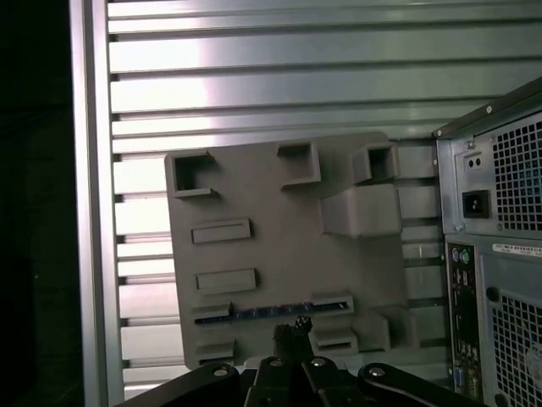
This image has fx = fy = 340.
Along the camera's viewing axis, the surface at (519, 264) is 22.8 centimetres out.
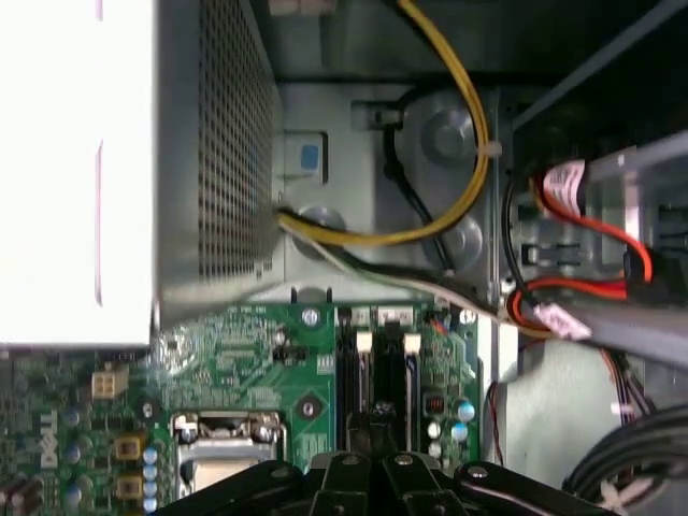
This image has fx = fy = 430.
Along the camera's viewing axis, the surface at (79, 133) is 5.8 centimetres out.
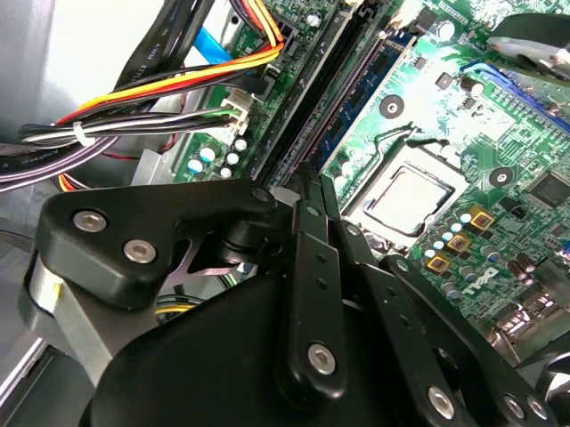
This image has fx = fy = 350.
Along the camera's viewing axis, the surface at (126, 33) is 17.5 centimetres out.
